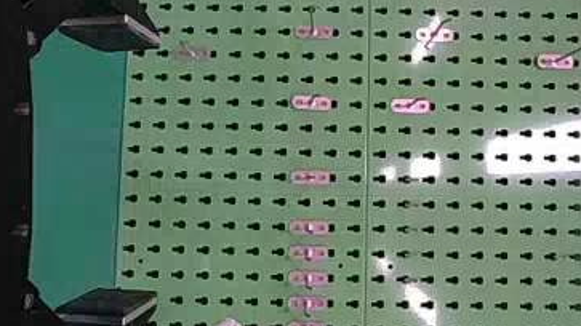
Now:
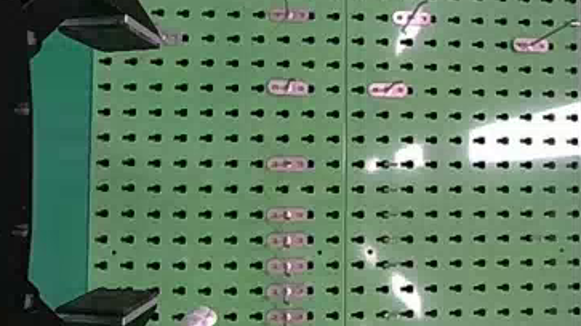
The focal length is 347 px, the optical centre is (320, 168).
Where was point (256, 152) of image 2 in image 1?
[280, 165]
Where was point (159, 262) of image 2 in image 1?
[183, 272]
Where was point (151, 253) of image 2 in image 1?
[175, 262]
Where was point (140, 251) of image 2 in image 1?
[165, 261]
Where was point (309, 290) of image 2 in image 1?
[329, 302]
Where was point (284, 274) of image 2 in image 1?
[304, 286]
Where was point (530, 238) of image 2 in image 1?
[555, 257]
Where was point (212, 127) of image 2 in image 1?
[237, 140]
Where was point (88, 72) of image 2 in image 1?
[121, 88]
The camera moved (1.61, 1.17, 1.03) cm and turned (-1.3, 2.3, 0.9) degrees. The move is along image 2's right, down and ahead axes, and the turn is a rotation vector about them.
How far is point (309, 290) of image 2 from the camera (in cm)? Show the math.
Match in image 1: (329, 302)
Lens distortion: small
Without the rotation = (329, 302) rotated by (1.3, -2.3, -0.9) degrees = (317, 293)
Shift in x = 317 − 309 = 8 px, too small to triangulate
Depth by eye ≈ 70.5 cm
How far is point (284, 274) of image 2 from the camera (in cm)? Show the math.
Match in image 1: (304, 286)
Lens distortion: small
Without the rotation = (304, 286) rotated by (1.3, -2.3, -0.9) degrees = (292, 278)
Shift in x = 292 − 284 = 8 px, too small to triangulate
Depth by eye ≈ 68.0 cm
